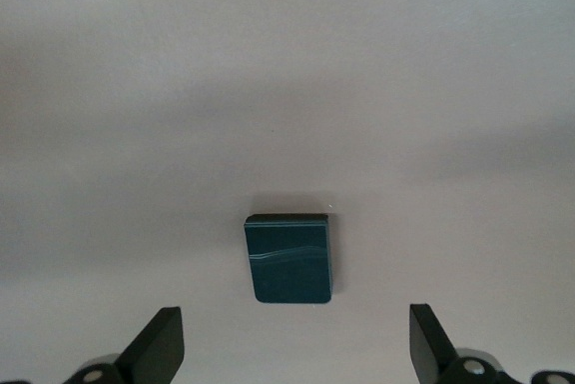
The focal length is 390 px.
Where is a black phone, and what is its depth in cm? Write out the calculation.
Pixel: (290, 258)
Edges: (248, 259), (330, 259)
Size in the image = 330 - 248 = 82 px
Real size: about 7.2 cm
Depth = focal length * real size / size in the image = 390 * 7.2 / 82 = 34.2 cm
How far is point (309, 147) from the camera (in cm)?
31.6
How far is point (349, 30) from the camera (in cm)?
28.2
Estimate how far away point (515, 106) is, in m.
0.29
